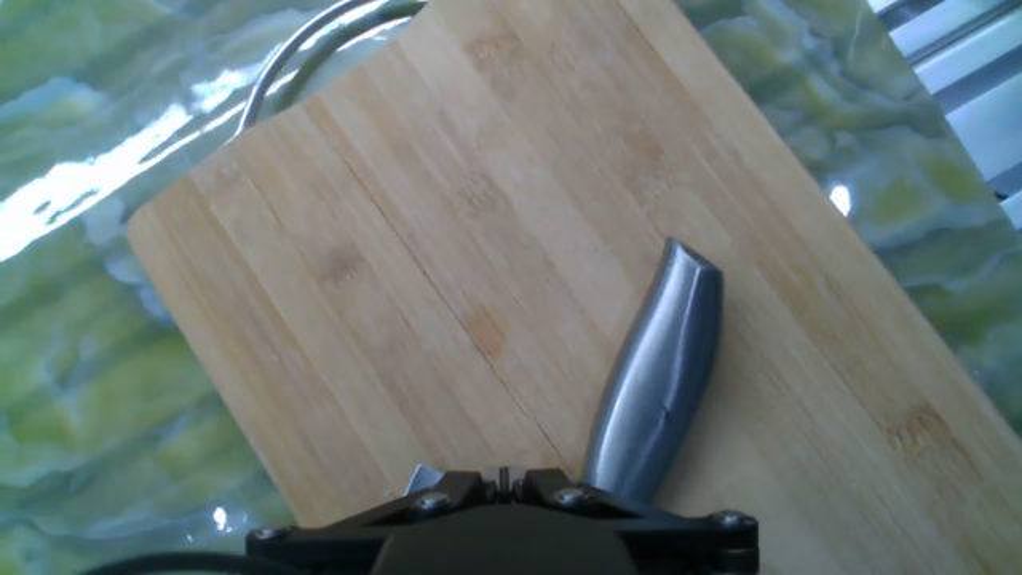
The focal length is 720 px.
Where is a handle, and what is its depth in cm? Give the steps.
Pixel: (668, 350)
Opposite edges: (619, 357), (704, 389)
Apparent span = √((704 - 619)² + (389 - 357)²) = 91 px
Real span ≈ 3.1 cm
Depth = focal length × real span / apparent span = 720 × 3.1 / 91 = 24.5 cm
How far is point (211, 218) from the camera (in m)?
0.316
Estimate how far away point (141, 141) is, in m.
0.348
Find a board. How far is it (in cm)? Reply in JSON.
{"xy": [400, 254], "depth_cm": 29.7}
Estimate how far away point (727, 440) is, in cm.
26.5
